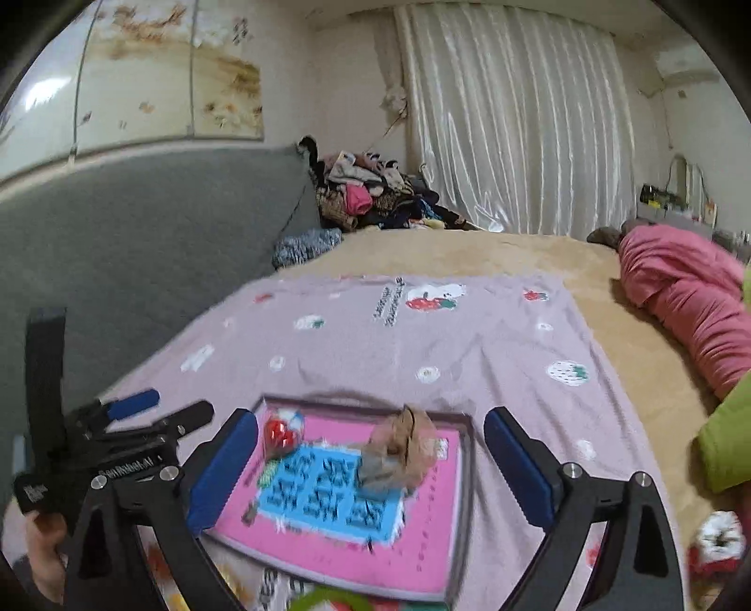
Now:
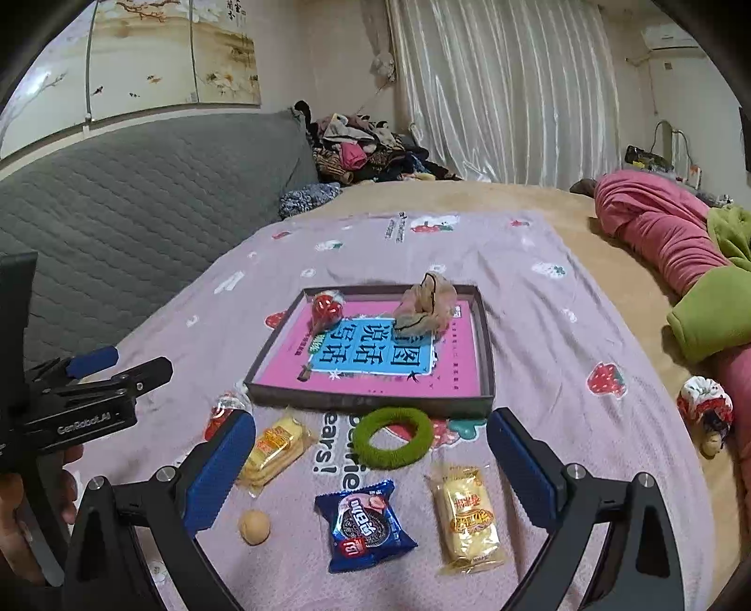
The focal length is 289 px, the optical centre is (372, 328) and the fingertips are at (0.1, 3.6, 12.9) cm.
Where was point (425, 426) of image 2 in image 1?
out of view
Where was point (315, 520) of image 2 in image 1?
out of view
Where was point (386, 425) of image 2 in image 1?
[330, 601]
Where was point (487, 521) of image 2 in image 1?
out of view
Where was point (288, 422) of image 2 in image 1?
[225, 570]
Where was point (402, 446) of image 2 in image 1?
out of view
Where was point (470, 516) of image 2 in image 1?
out of view
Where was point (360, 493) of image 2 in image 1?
out of view
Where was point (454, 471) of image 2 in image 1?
out of view
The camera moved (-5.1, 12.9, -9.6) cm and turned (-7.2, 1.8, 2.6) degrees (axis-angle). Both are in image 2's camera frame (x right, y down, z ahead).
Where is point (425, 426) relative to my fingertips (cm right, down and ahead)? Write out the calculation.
In image 1: out of view, so can't triangulate
Depth by eye ≈ 27.0 cm
Right of the camera ≈ 5.2 cm
Down from the camera ≈ 9.7 cm
Offset = (right, down, depth) - fingertips = (5.2, 9.7, 27.0) - (0.1, 3.6, 12.9) = (5.1, 6.1, 14.1) cm
Would closing now pinch that exact spot? no
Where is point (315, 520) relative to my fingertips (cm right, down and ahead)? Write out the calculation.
In image 1: out of view, so can't triangulate
Depth by eye ≈ 21.7 cm
Right of the camera ≈ -5.3 cm
Down from the camera ≈ 17.4 cm
Offset = (right, down, depth) - fingertips = (-5.3, 17.4, 21.7) - (0.1, 3.6, 12.9) = (-5.4, 13.8, 8.8) cm
Would closing now pinch that exact spot? no
